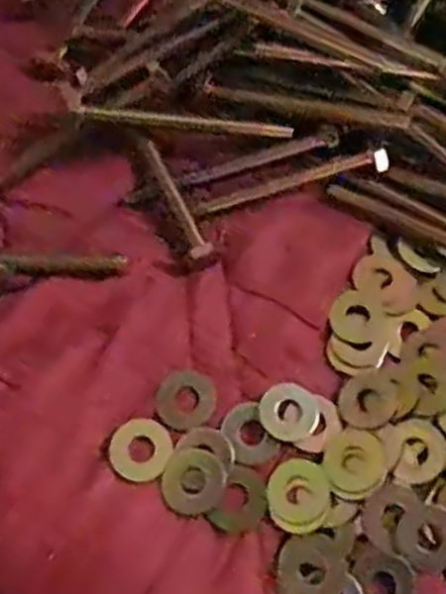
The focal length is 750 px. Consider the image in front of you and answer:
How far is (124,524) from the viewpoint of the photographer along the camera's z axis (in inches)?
11.57

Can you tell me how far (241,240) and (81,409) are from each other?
101 mm

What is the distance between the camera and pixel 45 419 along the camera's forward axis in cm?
30.6

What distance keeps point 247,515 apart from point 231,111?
7.07 inches

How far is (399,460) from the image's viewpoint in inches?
11.68

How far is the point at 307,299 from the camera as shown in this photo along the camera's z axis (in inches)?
12.97

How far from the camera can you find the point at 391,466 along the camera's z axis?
296mm

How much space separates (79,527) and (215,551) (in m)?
0.05

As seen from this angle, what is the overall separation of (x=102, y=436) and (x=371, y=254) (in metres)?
0.14

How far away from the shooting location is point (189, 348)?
318mm

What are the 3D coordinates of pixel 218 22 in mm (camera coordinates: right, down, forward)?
(-2, -130, 347)

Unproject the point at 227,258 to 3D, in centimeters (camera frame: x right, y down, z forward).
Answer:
(0.2, -1.7, 33.4)

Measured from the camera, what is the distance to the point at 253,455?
0.30 metres

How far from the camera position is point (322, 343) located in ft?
1.06

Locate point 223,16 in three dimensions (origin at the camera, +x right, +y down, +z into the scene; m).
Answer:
(0.000, -0.133, 0.347)

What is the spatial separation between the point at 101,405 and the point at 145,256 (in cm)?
6.6

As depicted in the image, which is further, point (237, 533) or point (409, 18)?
point (409, 18)

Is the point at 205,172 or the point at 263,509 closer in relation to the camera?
the point at 263,509

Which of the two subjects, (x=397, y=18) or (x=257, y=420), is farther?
(x=397, y=18)

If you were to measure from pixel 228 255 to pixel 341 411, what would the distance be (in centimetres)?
8.4

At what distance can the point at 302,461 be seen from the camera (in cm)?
30.0
